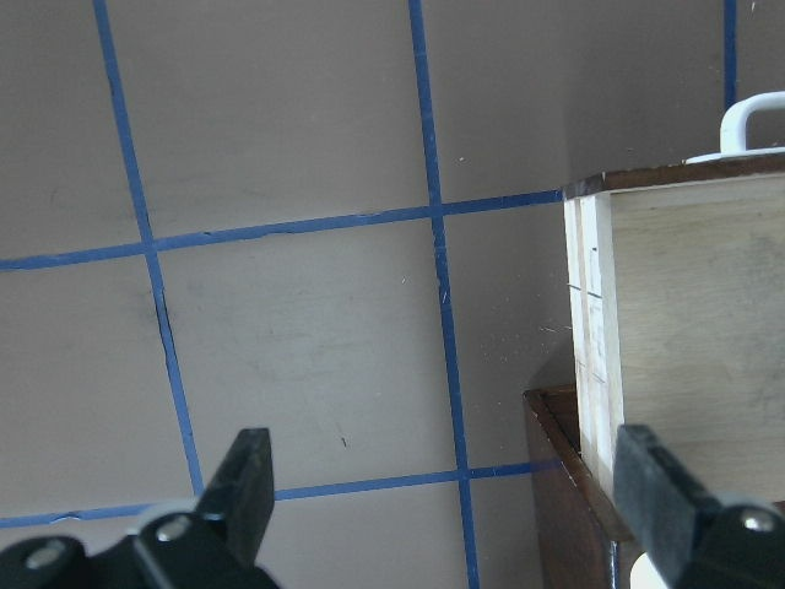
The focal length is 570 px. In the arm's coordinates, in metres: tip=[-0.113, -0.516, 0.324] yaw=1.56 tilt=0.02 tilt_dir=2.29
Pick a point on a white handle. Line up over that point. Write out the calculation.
White handle: at (731, 140)
Spot straight below the gripper: (418, 265)
Offset right in the image ≈ 0.170 m
Offset up in the image ≈ 0.089 m
Image right, in the arm's axes = (cos(yaw), sin(yaw)) = (cos(1.56), sin(1.56)) = (0.011, 1.000)
Image up, in the arm's axes = (-sin(yaw), cos(yaw)) = (-1.000, 0.011)
Move = offset right × image right + offset up × image up = 0.170 × (0.011, 1.000) + 0.089 × (-1.000, 0.011) = (-0.087, 0.171) m
Goal = tip + move = (-0.113, -0.516) + (-0.087, 0.171) = (-0.200, -0.345) m
Distance to move = √((-0.087)² + 0.171²) = 0.192 m
Lined up to begin with (within 0.02 m)? 0.192 ≥ 0.02, so no
